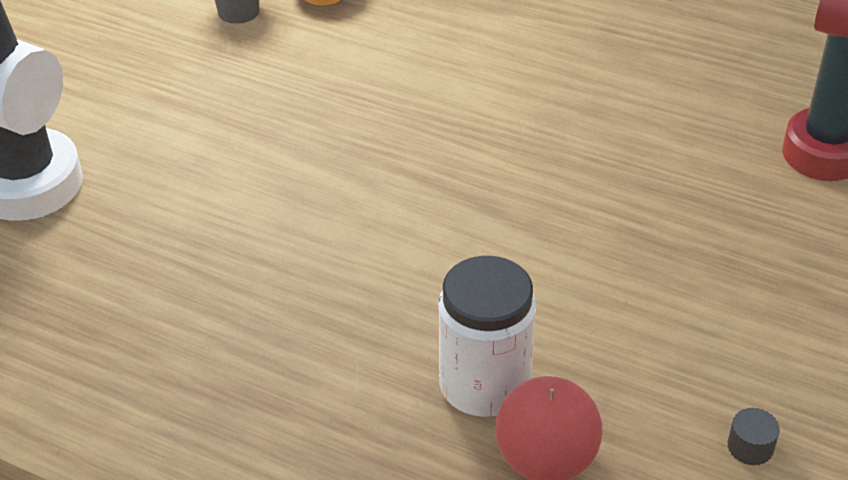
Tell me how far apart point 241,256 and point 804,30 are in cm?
66.4

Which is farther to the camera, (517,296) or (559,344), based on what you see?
(559,344)

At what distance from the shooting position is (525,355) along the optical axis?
3.322 ft

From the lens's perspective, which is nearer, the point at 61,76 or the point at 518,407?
the point at 518,407

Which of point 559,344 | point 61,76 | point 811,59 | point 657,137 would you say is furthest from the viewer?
point 811,59

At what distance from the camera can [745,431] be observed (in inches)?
39.51

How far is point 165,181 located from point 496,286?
41.1cm

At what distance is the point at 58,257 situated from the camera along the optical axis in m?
1.184

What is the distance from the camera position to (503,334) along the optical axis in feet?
3.214

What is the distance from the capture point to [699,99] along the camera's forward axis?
1.333m

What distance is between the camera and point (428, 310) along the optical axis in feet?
3.716

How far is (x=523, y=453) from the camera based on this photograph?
37.92 inches

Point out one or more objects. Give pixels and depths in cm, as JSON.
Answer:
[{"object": "jar", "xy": [485, 333], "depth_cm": 97.9}]

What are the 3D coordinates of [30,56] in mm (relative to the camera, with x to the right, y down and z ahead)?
(-337, -157, 1128)

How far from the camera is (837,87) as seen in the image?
1.183 metres

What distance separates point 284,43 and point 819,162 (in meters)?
0.567

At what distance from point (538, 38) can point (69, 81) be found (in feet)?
1.627

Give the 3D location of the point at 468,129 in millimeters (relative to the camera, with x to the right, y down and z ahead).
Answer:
(44, -110, 1304)
